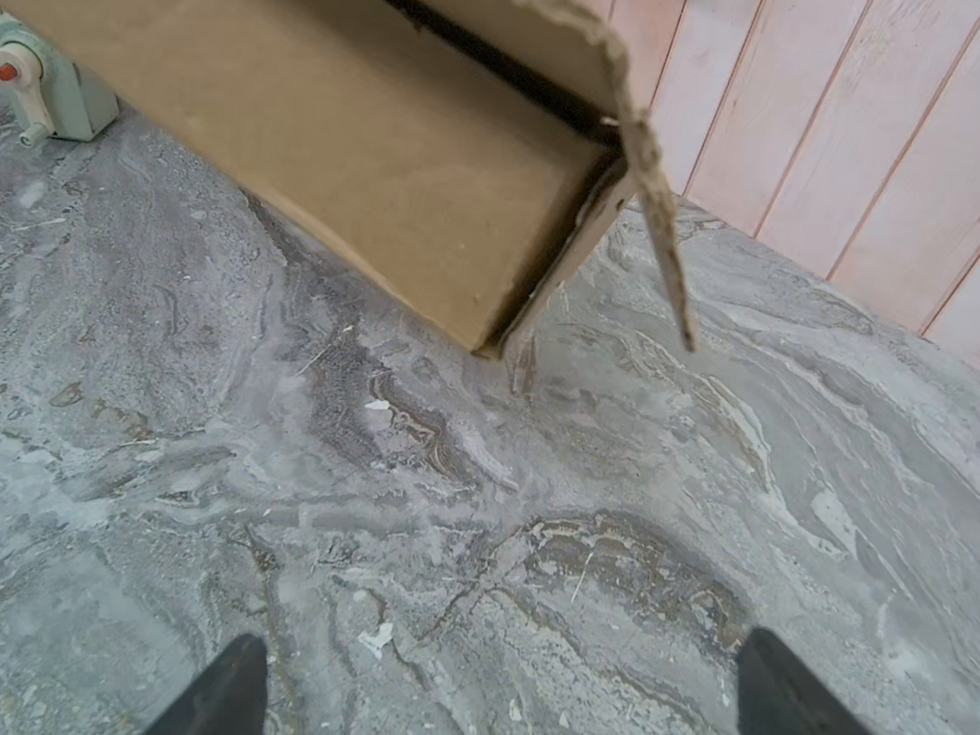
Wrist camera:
Is my end effector aligned on the cardboard located at (250, 15) inside 1.7 inches? No.
How far forward of the tool tip is the cardboard located at (250, 15), along the tool axis? About 2.7 inches.
